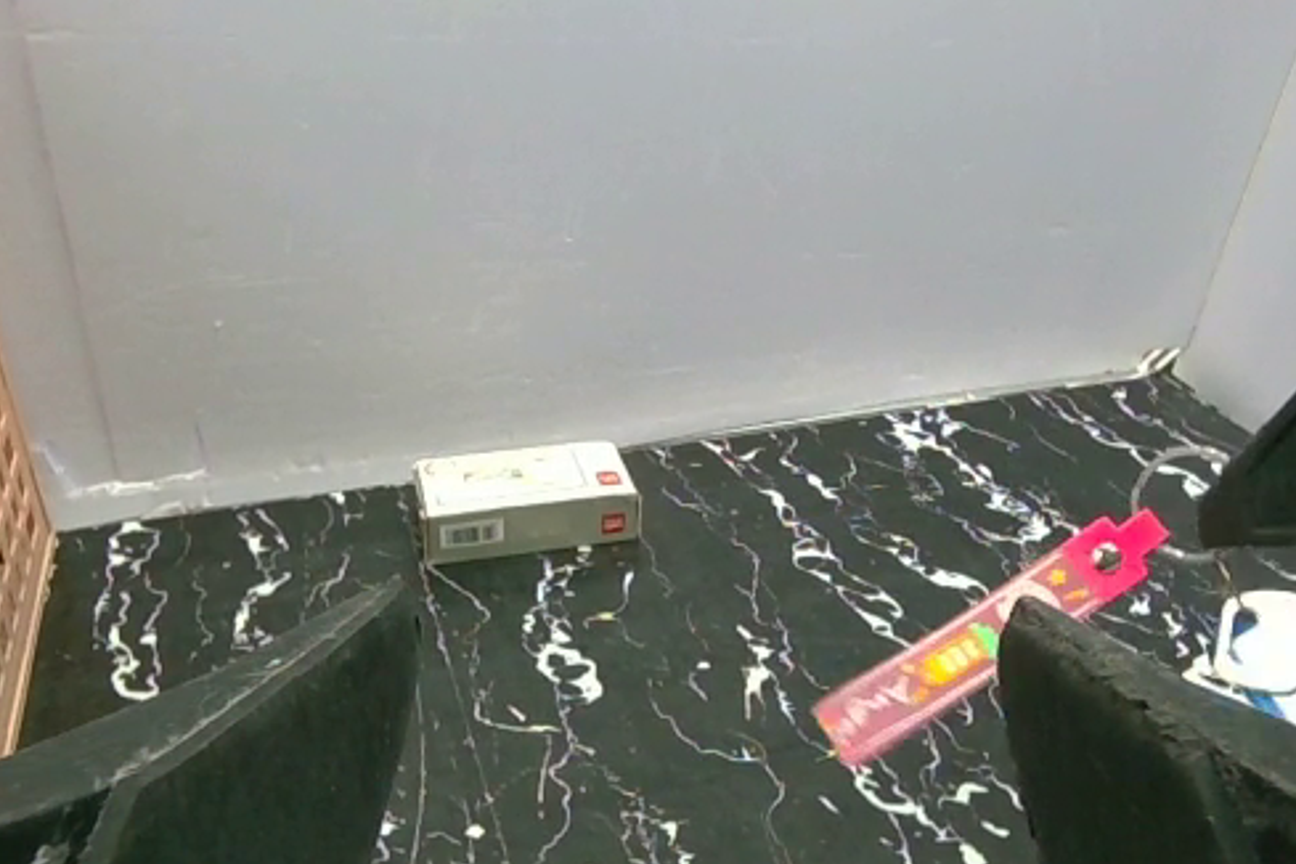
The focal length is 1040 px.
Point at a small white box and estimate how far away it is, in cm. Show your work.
Position in the image: (555, 496)
Endpoints: (422, 513), (635, 486)
Apparent size = sqrt((635 - 422)^2 + (513 - 486)^2) = 215 px
Real size: about 11.1 cm
Depth = focal length * real size / apparent size = 1040 * 11.1 / 215 = 53.7 cm
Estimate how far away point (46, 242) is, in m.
0.502
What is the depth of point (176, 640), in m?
0.478
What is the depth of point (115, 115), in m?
0.486
